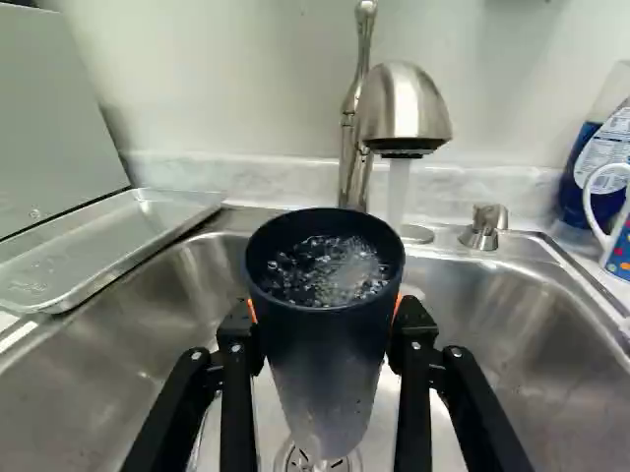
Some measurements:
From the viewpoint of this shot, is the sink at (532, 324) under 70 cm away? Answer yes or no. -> yes
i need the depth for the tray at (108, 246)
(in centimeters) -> 35.5
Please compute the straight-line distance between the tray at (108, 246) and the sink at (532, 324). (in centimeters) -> 60.2
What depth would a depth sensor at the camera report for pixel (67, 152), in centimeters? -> 38.4
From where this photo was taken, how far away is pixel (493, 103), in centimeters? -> 35.2
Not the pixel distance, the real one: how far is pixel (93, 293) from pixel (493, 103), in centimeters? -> 58.9
